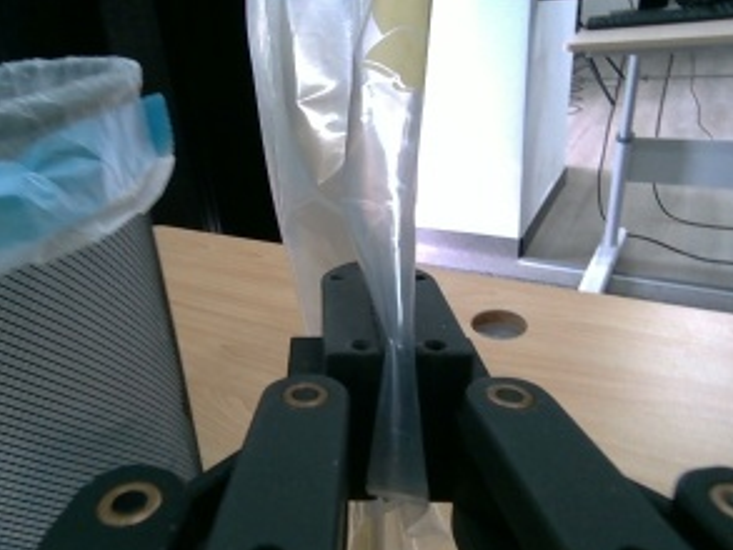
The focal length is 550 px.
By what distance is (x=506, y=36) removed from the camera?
1.60 m

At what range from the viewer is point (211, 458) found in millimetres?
386

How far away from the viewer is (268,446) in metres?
0.06

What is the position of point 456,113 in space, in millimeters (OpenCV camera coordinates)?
(283, -512, 1752)

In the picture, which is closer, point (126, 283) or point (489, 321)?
point (126, 283)

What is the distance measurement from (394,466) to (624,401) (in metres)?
0.38

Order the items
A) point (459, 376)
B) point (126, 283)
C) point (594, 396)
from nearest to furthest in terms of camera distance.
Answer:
point (459, 376), point (126, 283), point (594, 396)

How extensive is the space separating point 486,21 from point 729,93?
2.45 m

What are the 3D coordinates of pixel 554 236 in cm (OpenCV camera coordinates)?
(67.3, -13.9, 201.4)

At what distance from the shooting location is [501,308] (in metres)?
0.54

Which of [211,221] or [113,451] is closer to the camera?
[113,451]

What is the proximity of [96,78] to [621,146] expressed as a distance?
5.753ft

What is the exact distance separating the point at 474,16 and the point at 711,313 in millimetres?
1347

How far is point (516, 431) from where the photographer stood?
67mm

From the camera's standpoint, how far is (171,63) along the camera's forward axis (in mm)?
1544

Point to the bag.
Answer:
(356, 141)

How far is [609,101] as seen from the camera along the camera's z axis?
3639 millimetres

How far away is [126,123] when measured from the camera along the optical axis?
0.715 ft
